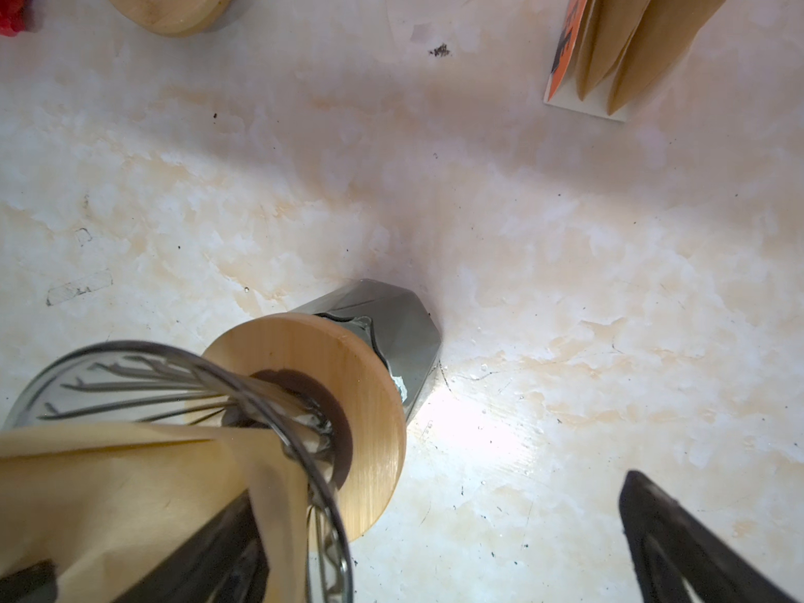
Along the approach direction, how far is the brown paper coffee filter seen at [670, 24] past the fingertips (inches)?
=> 5.0 in
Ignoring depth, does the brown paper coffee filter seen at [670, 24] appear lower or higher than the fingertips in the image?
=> higher
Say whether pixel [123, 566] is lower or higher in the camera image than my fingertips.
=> lower
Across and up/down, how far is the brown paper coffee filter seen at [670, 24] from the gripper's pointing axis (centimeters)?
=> right: 10.3 cm, up: 11.9 cm
